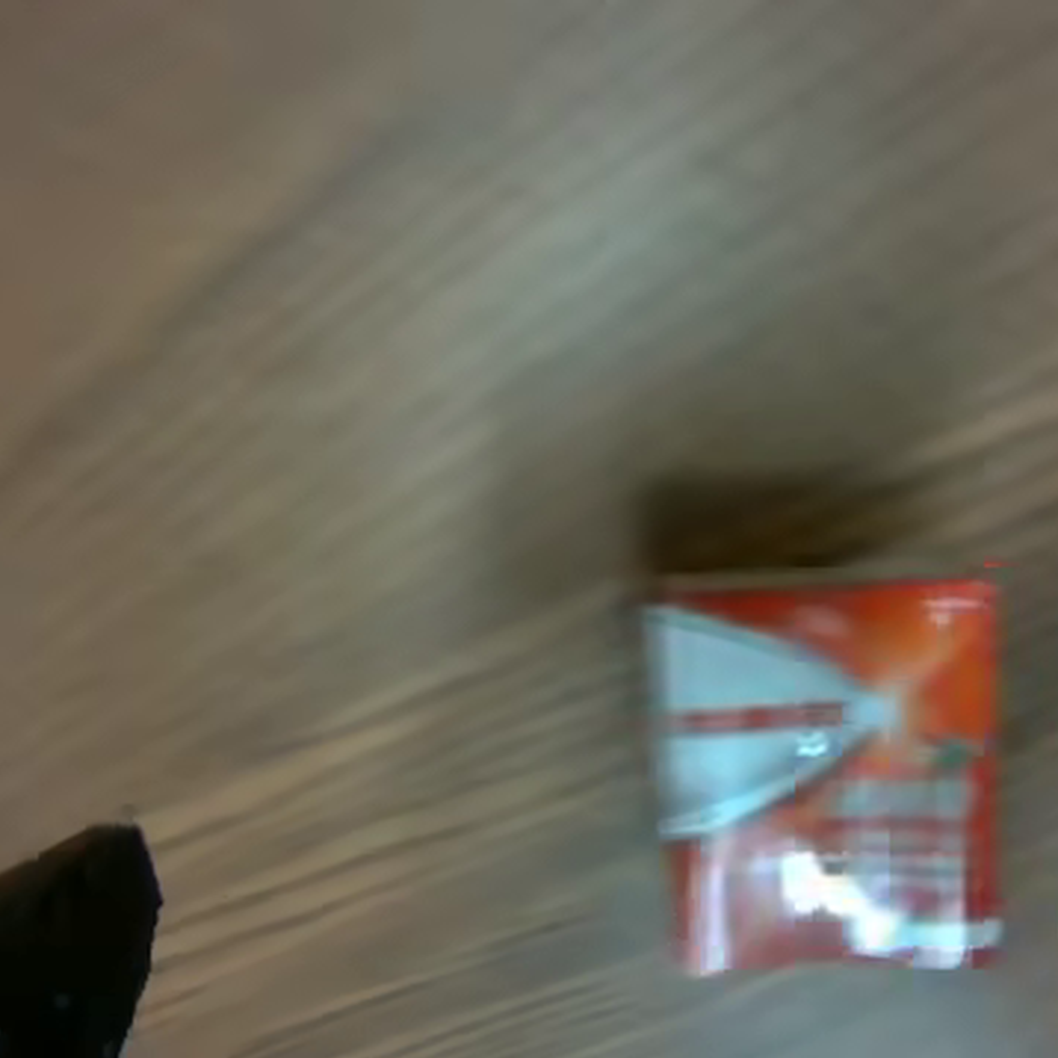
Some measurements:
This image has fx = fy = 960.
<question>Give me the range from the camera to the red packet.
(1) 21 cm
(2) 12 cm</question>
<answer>(1)</answer>
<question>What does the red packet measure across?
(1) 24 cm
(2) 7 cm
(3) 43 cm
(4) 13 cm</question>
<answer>(2)</answer>
